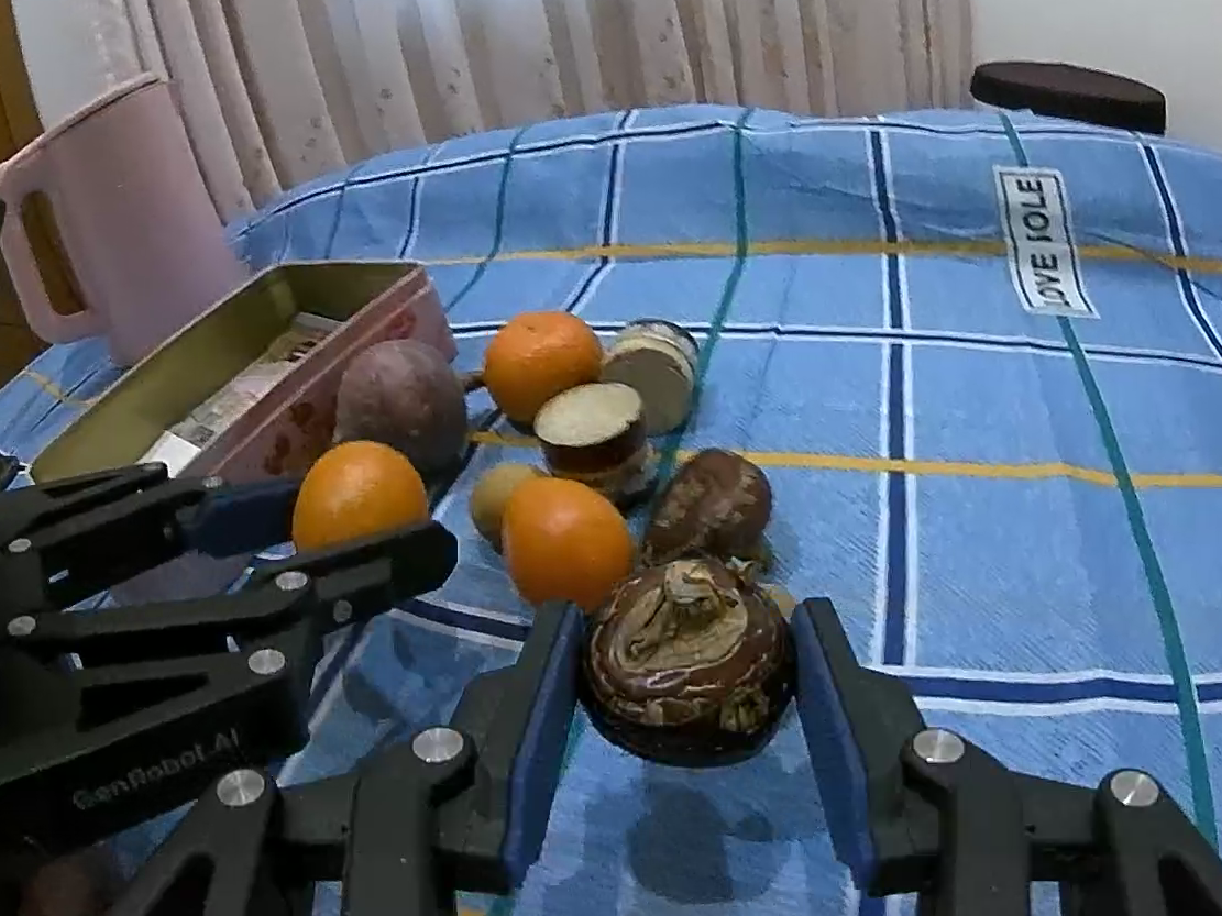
Query: To help someone find the brown fruit at (687, 654), should I tell them to look left of the pink jug in the image?
Result: No.
Query: Which direction, right or left in the image, do you nudge the pink jug to move it nearer the brown fruit at (687, 654)?
Result: Right.
Query: Suppose the pink jug and the brown fruit at (687, 654) were aligned directly in front of the lens, one behind the other. Which would be hidden, the brown fruit at (687, 654) or the pink jug?
Result: The pink jug.
